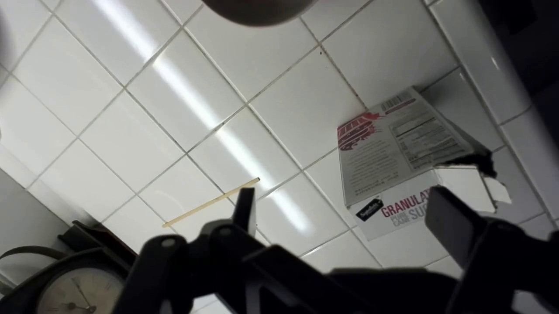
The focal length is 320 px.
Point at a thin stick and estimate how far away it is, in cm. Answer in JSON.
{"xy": [187, 214], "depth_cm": 47.3}
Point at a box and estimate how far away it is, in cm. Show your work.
Pixel: (408, 153)
Edge pixels: (341, 174), (480, 143)
Span in pixels = √((480 − 341)² + (174 − 143)²) = 142 px
Real span ≈ 10.9 cm
Distance = focal length × real span / span in pixels = 320 × 10.9 / 142 = 24.6 cm
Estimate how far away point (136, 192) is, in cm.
47.2
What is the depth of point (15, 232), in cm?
46.3
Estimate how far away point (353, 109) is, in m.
0.372
